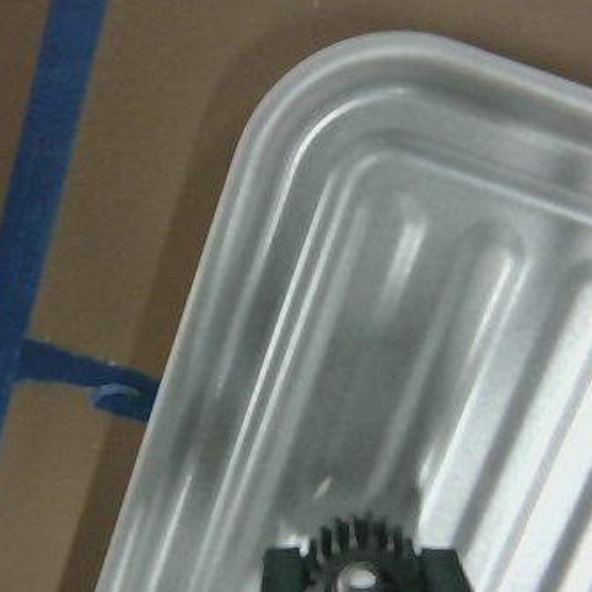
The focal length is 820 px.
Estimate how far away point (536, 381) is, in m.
0.15
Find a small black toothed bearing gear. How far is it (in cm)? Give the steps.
Position in the image: (360, 566)
Edges: (308, 583), (419, 578)
Apparent size = sqrt((419 - 308)^2 + (583 - 578)^2) = 111 px
Real size: about 1.9 cm
Distance = focal length * real size / apparent size = 820 * 1.9 / 111 = 14.0 cm
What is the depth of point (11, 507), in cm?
16.5
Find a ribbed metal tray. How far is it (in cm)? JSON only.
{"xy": [521, 314], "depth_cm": 15.1}
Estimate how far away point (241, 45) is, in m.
0.14
